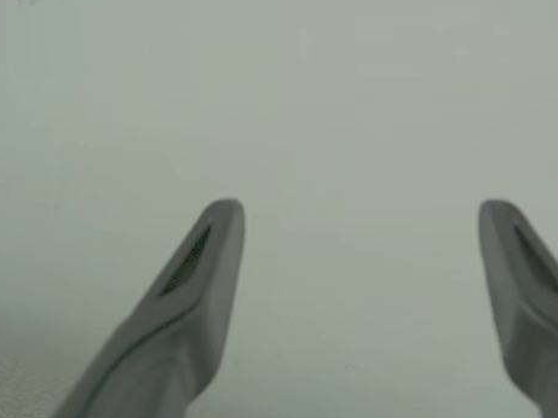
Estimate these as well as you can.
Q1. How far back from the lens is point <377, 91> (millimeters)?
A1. 514 millimeters

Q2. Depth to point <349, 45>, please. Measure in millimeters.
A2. 512 millimeters

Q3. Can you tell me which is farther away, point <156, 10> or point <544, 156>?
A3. point <156, 10>

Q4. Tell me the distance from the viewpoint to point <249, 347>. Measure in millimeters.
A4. 616 millimeters

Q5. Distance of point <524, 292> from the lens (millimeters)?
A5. 82 millimeters

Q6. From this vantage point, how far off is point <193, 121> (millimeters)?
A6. 574 millimeters

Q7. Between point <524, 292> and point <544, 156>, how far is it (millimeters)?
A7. 448 millimeters

